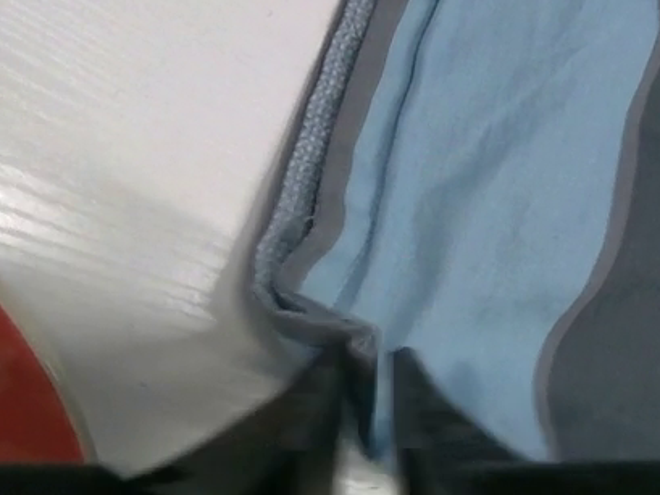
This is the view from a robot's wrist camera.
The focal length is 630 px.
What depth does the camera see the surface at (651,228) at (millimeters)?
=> Maybe 241 millimeters.
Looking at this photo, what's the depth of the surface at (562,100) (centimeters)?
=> 21.6 centimeters, roughly.
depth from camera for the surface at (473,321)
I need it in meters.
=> Roughly 0.197 meters from the viewpoint.
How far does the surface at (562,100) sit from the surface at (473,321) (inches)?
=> My estimate is 3.3 inches.
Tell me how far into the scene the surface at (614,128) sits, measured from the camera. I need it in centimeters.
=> Looks like 23.0 centimeters.
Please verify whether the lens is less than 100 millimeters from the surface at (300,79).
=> no
